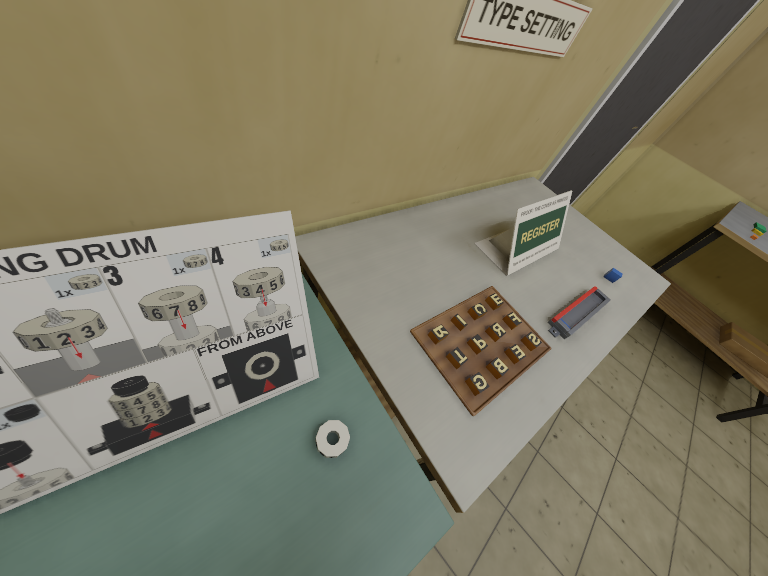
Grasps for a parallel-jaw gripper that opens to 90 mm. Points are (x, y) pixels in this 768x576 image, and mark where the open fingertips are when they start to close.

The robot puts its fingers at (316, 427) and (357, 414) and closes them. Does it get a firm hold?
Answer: No

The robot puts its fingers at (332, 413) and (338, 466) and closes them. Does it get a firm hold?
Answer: Yes

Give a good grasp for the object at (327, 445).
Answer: [[313, 427], [351, 452]]

